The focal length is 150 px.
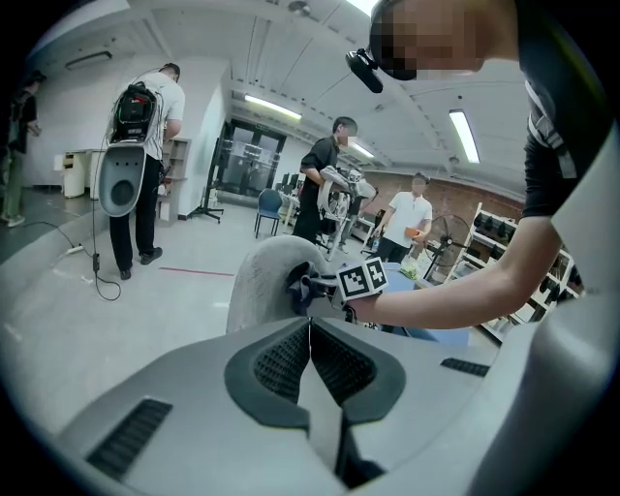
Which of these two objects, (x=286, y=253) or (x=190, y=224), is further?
(x=190, y=224)

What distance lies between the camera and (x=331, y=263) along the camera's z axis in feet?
7.925

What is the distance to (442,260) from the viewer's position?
2.553 m

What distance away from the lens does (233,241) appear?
6.735ft

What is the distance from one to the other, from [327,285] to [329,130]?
14.019 ft

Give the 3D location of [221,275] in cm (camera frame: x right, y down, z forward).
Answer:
(-86.2, 31.1, 131.3)

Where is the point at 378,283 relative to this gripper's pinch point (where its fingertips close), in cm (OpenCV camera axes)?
(13.4, 2.6, 16.7)

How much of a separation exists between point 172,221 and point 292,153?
4.258m

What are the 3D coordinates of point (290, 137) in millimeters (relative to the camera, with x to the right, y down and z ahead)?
(-628, -3690, 4366)

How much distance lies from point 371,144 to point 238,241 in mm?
4396

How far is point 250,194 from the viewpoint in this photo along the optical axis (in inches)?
188.31

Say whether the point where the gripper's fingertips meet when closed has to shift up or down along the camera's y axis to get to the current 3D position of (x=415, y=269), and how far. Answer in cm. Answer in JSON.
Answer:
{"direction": "down", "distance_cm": 11.6}

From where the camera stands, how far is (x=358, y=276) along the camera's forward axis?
276 mm

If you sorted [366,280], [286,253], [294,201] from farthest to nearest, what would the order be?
[294,201], [286,253], [366,280]

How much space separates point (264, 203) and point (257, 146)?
10.383ft

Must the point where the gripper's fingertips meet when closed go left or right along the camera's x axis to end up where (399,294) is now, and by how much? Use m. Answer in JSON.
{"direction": "right", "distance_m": 0.170}

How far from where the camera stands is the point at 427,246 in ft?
9.534

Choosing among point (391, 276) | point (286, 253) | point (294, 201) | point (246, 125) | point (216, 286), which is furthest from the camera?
point (246, 125)

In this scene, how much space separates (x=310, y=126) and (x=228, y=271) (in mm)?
4437

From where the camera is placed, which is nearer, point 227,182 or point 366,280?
point 366,280

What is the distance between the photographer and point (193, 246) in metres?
1.559

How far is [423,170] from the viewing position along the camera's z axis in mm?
3288

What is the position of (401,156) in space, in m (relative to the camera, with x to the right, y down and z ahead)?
(2.734, -2.588, 3.509)

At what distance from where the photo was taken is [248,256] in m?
0.265

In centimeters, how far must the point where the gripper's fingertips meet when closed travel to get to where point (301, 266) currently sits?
27.3

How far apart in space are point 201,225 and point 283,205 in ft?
7.270

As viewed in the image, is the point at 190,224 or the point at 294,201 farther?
the point at 294,201
